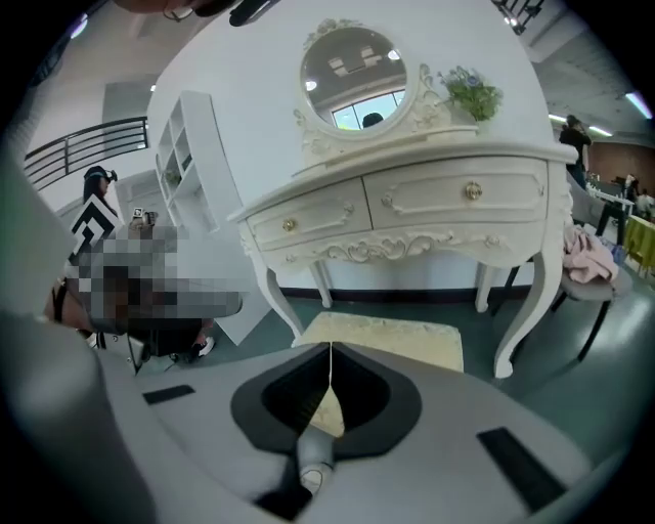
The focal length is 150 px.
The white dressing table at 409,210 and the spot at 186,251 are 1082 mm apart.
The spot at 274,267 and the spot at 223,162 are 964 mm apart.
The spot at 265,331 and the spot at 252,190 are 963 mm apart.
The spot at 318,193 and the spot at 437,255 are 666 mm apart.
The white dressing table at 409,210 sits 280 mm from the camera.
